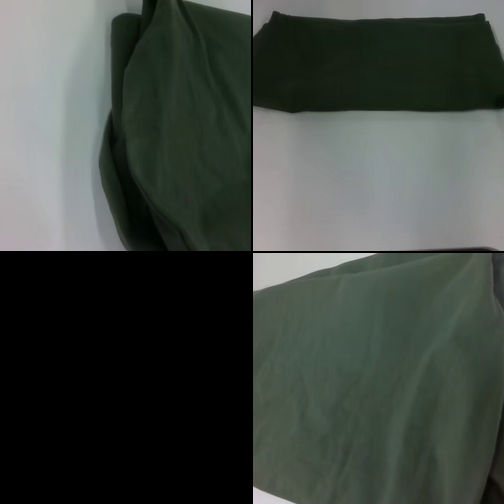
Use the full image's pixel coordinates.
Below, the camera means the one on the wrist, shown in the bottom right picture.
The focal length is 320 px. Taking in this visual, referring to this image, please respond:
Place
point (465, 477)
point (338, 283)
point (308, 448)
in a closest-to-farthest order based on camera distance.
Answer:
point (465, 477), point (308, 448), point (338, 283)

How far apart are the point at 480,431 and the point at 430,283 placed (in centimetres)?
12.8

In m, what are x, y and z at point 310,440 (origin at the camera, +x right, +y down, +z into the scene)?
(-0.060, 0.055, 0.279)

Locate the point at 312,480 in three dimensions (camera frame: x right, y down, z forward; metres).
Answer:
(-0.056, 0.085, 0.265)

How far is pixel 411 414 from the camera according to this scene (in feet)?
0.756

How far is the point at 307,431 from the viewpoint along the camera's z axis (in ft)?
0.932

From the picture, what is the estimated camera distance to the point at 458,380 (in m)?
0.216

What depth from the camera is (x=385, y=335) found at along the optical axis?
27.1 centimetres

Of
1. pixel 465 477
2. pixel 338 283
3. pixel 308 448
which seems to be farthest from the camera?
pixel 338 283

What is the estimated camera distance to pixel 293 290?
374 mm

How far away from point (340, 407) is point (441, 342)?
10.1 cm

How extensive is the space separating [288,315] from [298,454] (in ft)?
0.536

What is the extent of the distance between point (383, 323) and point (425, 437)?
0.357 ft

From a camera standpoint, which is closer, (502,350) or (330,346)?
(502,350)

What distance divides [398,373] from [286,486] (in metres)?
0.141

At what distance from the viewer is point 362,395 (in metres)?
0.263

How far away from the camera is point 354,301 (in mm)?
305

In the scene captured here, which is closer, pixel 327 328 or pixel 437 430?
pixel 437 430

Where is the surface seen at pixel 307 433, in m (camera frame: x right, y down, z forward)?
(-0.064, 0.049, 0.284)

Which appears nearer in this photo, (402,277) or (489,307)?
(489,307)

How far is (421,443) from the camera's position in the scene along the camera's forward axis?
220 mm

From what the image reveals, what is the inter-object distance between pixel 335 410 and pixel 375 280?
127 mm

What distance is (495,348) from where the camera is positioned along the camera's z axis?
214 millimetres
